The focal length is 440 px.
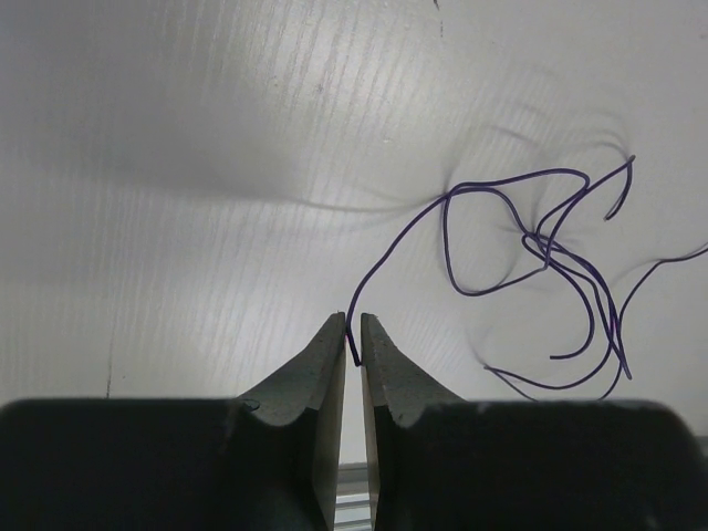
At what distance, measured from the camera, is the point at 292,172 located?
0.554 ft

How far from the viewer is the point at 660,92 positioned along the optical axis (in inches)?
7.50

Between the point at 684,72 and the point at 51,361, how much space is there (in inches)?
12.17

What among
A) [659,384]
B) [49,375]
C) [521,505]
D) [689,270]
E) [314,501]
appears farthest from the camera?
[659,384]

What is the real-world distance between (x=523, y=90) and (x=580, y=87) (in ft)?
0.092

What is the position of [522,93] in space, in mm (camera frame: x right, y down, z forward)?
(74, -75, 174)

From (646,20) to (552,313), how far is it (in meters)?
0.160

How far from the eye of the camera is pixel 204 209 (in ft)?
0.552

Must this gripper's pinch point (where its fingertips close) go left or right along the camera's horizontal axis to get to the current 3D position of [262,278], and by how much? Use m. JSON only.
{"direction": "left", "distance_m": 0.035}

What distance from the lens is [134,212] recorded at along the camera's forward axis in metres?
0.162

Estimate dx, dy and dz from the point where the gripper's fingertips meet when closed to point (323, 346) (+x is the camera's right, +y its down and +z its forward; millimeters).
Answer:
(-3, 1, -41)

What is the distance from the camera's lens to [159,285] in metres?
0.183

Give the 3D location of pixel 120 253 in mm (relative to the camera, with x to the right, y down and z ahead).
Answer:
(-87, -9, 170)

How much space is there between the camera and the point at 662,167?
21.8 cm

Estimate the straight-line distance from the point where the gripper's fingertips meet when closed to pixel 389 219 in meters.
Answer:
0.065

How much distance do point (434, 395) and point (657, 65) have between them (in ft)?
0.640

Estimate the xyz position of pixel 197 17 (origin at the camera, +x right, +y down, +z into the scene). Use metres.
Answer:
(-0.044, -0.079, 0.132)

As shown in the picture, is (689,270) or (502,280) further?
(689,270)

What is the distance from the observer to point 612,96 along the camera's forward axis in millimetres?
186

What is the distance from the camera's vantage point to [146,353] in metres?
0.202

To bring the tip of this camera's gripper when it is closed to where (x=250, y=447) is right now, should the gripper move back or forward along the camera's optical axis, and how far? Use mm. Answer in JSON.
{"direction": "back", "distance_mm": 107}

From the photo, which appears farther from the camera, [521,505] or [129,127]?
[129,127]

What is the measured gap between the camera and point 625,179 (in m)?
0.217

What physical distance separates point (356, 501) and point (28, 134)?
1.066ft

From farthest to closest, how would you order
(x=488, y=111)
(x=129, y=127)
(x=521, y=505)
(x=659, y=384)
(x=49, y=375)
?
(x=659, y=384) > (x=49, y=375) > (x=488, y=111) > (x=129, y=127) > (x=521, y=505)

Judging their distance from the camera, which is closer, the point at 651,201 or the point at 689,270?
the point at 651,201

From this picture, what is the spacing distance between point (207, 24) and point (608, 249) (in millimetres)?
235
